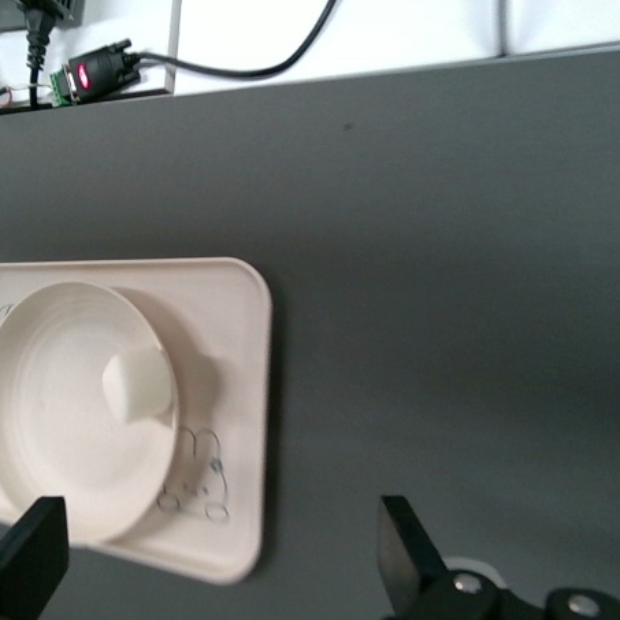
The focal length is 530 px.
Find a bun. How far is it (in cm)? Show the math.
Location: (140, 383)
Endpoints: (104, 395), (174, 377)
Size in pixels = √((174 - 104)² + (395 - 377)²) = 72 px
Actual size ≈ 5.3 cm
Depth = focal length · actual size / size in pixels = 530 · 5.3 / 72 = 39.0 cm
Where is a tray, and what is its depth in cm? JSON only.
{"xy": [233, 341], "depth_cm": 37.5}
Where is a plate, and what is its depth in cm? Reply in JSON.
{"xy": [32, 400], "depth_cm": 45.7}
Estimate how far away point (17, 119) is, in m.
0.482
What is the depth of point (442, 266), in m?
0.320
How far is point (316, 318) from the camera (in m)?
0.353
